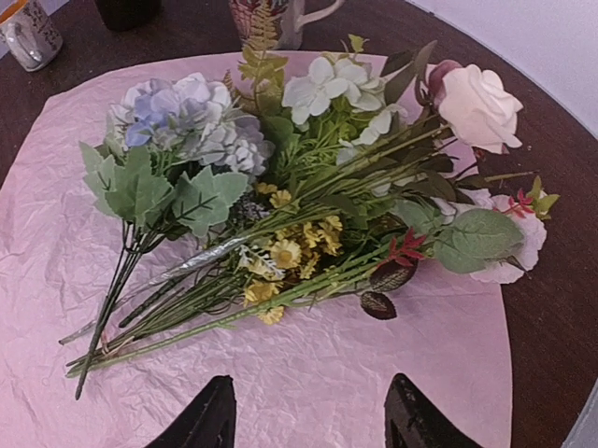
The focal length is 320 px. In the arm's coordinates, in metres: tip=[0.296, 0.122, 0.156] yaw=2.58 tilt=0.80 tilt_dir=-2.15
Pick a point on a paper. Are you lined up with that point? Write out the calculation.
Paper: pixel (312, 373)
Where the gripper would land if lowered straight down: (305, 364)
Error right in the picture: about 0.005 m
Error up in the picture: about -0.008 m
Picture right, in the arm's axes = (cos(yaw), sin(yaw)) = (cos(2.58), sin(2.58)) = (-0.846, 0.533)
Picture up, in the arm's axes = (-sin(yaw), cos(yaw)) = (-0.533, -0.846)
Move = error right * picture right + error up * picture up = 0.005 * (-0.846, 0.533) + (-0.008) * (-0.533, -0.846) = (0.000, 0.009) m
Goal = tip + move = (0.296, 0.122) + (0.000, 0.009) = (0.296, 0.131) m
Distance to move = sqrt(0.000^2 + 0.009^2) = 0.009 m
Lined up (within 0.02 m)? 0.009 < 0.02, so yes
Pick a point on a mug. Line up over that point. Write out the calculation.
Mug: pixel (285, 14)
Where the gripper would land if lowered straight down: (305, 364)
Error right in the picture: about -0.015 m
Error up in the picture: about 0.318 m
Picture right, in the arm's axes = (cos(yaw), sin(yaw)) = (cos(2.58), sin(2.58)) = (-0.846, 0.533)
Picture up, in the arm's axes = (-sin(yaw), cos(yaw)) = (-0.533, -0.846)
Move = error right * picture right + error up * picture up = -0.015 * (-0.846, 0.533) + 0.318 * (-0.533, -0.846) = (-0.157, -0.277) m
Goal = tip + move = (0.296, 0.122) + (-0.157, -0.277) = (0.139, -0.155) m
Distance to move = sqrt((-0.157)^2 + (-0.277)^2) = 0.318 m
Lined up before moving (within 0.02 m)? 0.318 >= 0.02, so no
